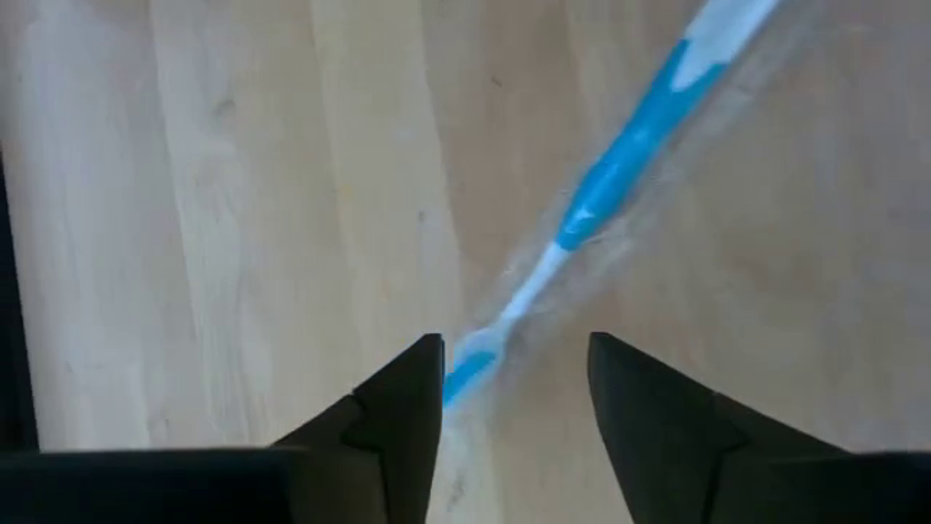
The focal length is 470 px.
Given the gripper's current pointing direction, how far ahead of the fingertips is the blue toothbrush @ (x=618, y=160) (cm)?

Approx. 3.5 cm.

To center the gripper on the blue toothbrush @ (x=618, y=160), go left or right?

I'm going with right.

